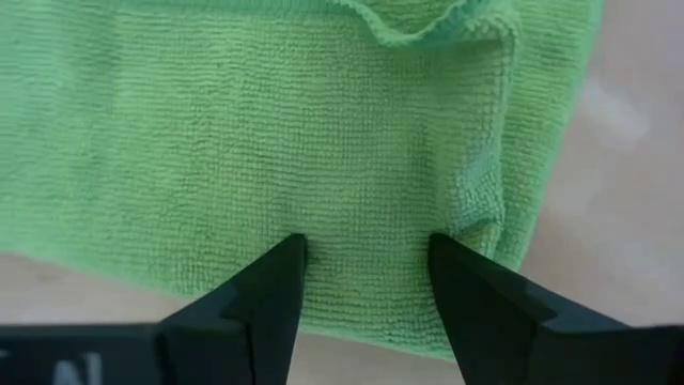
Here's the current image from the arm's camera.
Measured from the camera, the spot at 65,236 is 11.3 cm away.
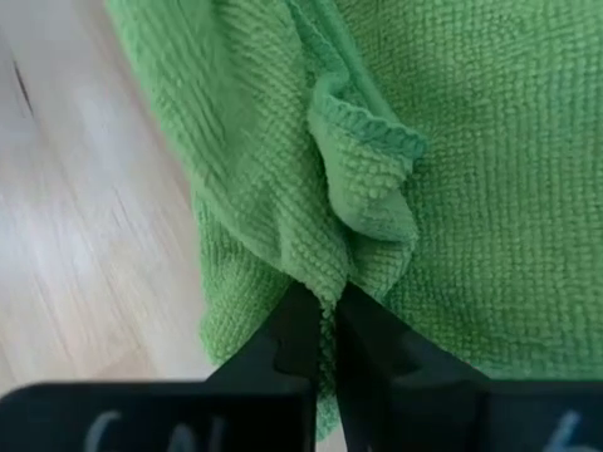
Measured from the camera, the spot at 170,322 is 14.0 cm away.
